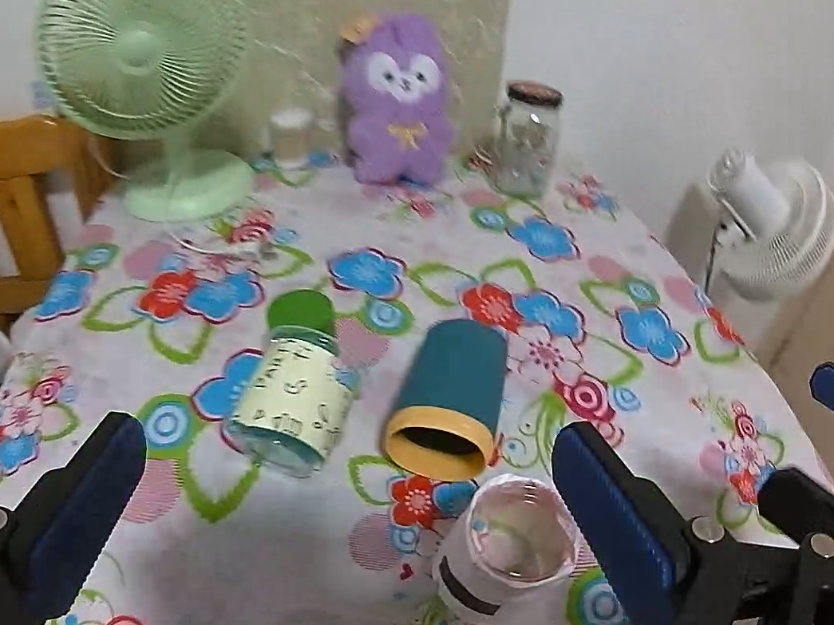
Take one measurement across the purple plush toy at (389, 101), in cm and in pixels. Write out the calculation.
Physical size ~ 12.5 cm
Edge pixels: (349, 106), (447, 96)
Size in pixels = sqrt((447 - 349)**2 + (106 - 96)**2) = 99 px
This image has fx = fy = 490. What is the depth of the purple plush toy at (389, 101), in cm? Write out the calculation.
Distance = focal length * physical size / size in pixels = 490 * 12.5 / 99 = 61.9 cm
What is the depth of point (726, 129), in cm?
72.3
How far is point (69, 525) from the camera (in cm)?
6.8
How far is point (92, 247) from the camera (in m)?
0.496
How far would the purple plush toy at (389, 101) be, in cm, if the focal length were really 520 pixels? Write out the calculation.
Distance = focal length * physical size / size in pixels = 520 * 12.5 / 99 = 65.7 cm
